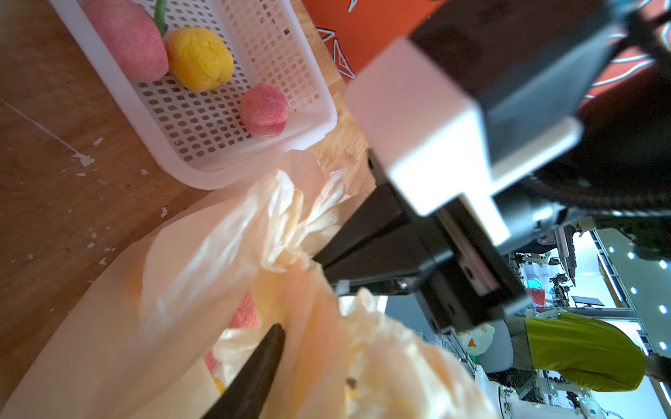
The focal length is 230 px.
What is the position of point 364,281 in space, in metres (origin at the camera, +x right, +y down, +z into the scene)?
(0.014, 0.040, 0.128)

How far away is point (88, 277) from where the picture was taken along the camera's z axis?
0.206 m

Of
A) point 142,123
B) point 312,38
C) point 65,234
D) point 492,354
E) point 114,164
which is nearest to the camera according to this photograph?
point 142,123

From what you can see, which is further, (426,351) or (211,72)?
(211,72)

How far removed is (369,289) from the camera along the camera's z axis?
0.149m

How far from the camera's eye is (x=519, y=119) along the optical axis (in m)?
0.061

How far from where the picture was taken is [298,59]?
1.177 feet

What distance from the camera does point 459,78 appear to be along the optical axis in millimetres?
57

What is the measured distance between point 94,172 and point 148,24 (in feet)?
0.463

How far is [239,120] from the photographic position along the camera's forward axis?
0.347 metres

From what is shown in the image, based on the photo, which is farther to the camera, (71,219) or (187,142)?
(187,142)

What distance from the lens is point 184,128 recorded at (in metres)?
0.288

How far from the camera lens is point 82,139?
22.1cm

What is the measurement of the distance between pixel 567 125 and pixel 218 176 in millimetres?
223

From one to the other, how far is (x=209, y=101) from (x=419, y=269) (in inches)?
13.30

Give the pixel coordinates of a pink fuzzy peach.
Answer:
(245, 314)

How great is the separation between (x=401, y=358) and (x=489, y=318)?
0.082 metres

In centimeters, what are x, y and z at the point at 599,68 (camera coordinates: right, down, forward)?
(6.5, -3.1, 5.8)
